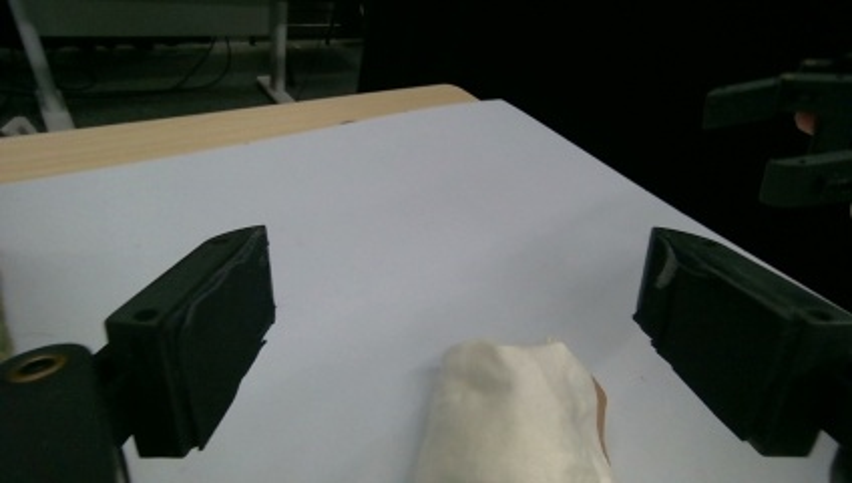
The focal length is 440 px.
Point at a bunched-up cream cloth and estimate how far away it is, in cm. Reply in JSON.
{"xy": [513, 427], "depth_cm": 19.8}
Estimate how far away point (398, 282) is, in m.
0.33
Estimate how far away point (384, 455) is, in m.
0.23
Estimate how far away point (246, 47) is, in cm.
209.1
